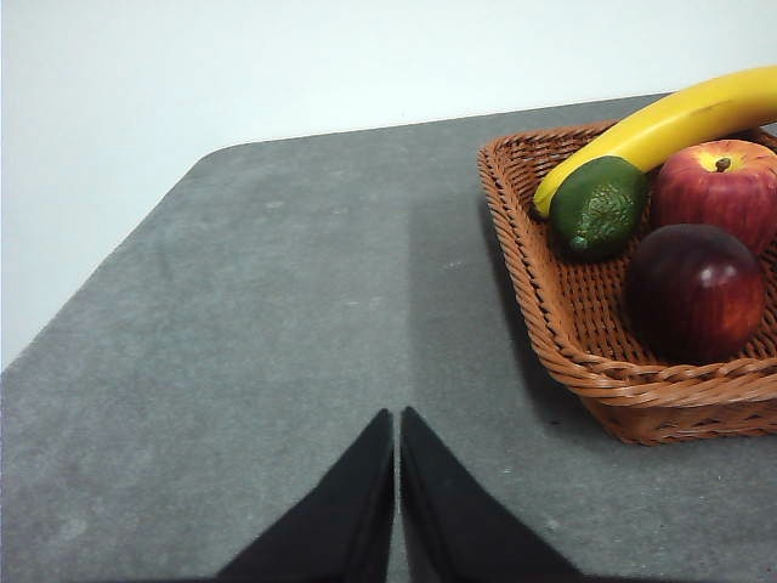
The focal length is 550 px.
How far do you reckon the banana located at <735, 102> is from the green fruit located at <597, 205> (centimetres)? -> 12.4 centimetres
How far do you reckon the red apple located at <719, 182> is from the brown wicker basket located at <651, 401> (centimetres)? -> 16.3 centimetres
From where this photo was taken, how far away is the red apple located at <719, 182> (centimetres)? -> 30.0 centimetres
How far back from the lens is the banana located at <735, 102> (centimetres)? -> 36.0 centimetres
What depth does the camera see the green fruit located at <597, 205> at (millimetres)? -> 335 millimetres
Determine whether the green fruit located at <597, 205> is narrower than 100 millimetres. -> Yep
